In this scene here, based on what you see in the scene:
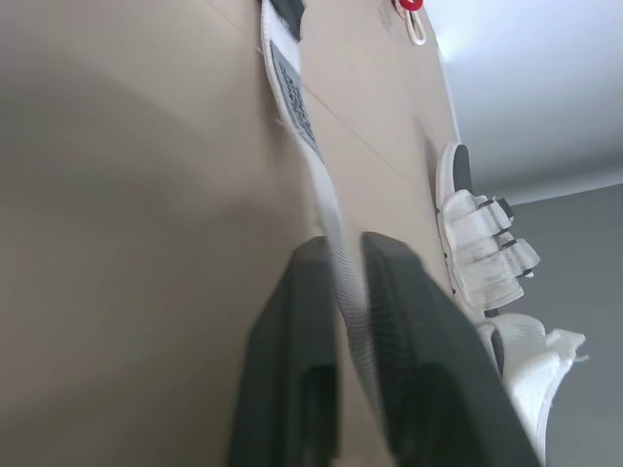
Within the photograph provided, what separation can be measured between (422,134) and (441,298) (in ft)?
1.017

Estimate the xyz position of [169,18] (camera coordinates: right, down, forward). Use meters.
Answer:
(-0.035, -0.052, 0.093)

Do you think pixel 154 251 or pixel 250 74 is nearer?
pixel 154 251

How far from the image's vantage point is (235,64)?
0.369ft

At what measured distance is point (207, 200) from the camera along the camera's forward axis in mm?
90

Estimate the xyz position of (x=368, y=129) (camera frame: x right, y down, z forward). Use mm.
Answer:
(30, -57, 212)

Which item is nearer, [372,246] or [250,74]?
[372,246]

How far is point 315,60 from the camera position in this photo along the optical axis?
16.4 cm

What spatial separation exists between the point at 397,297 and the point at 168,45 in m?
0.078

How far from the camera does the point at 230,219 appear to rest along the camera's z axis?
0.311ft

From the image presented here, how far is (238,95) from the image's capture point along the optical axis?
11.0 centimetres

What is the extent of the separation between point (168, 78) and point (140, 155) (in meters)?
0.023

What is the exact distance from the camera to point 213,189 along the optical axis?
93 mm

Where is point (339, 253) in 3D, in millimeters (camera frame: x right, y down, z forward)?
(6, 5, 85)

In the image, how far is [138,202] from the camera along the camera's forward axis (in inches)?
2.98

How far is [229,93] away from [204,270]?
0.172ft

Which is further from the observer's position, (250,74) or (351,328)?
(250,74)

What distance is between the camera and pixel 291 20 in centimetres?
14.2

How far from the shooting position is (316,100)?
0.158m

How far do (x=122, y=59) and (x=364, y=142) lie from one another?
0.461ft

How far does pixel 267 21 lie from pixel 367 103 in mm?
104
